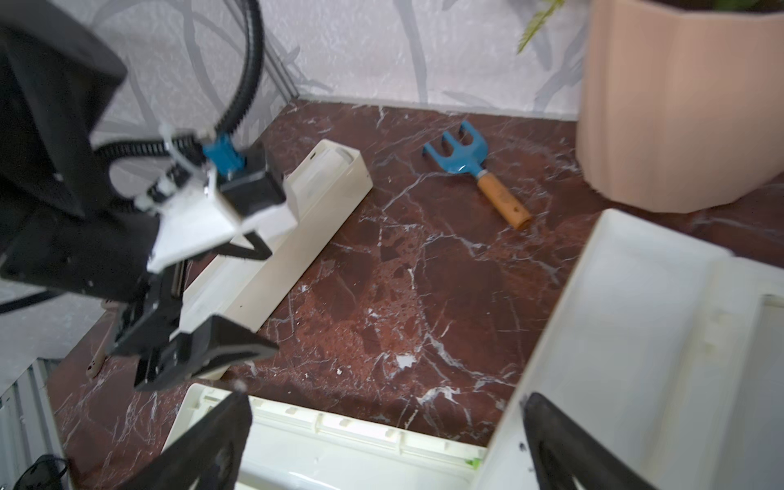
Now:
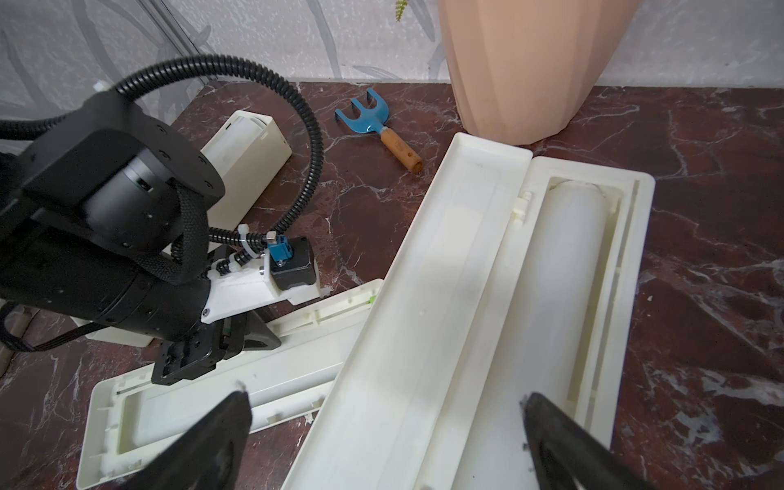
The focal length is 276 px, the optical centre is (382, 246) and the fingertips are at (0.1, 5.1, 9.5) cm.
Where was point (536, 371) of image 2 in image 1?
out of view
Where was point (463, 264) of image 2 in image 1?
[621, 402]
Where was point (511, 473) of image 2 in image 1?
out of view
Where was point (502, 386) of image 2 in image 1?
out of view
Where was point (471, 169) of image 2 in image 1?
[626, 259]
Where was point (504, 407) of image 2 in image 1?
out of view
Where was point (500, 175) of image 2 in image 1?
[670, 274]
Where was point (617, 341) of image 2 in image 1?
out of view
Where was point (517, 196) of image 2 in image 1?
[707, 316]
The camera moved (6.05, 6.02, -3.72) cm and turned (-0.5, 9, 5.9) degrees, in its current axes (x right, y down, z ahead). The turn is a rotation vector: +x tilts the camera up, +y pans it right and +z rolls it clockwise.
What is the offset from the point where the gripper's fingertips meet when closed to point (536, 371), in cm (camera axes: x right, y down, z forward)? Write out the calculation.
Same point in image 1: out of view, so can't triangulate
Depth ~ 19.4 cm
Right of the camera ~ 10.9 cm
Down from the camera ~ 8.2 cm
Offset = (right, down, depth) - fingertips = (10.9, 8.2, 19.4) - (0.1, 5.1, 9.5) = (10.8, 3.1, 9.9) cm
Between the fingers? no
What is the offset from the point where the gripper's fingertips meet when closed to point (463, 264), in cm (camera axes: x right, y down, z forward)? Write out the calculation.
Same point in image 1: (621, 402)
Lens distortion: small
With the camera's turn undone = (621, 402) rotated by (0.5, -9, -5.9) degrees = (565, 361)
Shift in x = 565 - 463 = 102 px
Pixels from centre = 565 - 382 = 183 px
Depth = (focal length * move right - pixels from centre * move ahead) / shift = (276 * 6.05 - 183 * (-3.72)) / 102 = (1669.8 - (-680.76)) / 102 = 2350.56 / 102 = 23.0 cm
Right of the camera = (x - centre x) * depth / focal length = (463 - 382) * 23.0 / 276 = 6.8 cm
Down from the camera = (y - centre y) * depth / focal length = (264 - 246) * 23.0 / 276 = 1.5 cm
Offset = (right, down, depth) - fingertips = (6.8, 1.5, 23.0) - (0.1, 5.1, 9.5) = (6.7, -3.6, 13.5) cm
Between the fingers? no
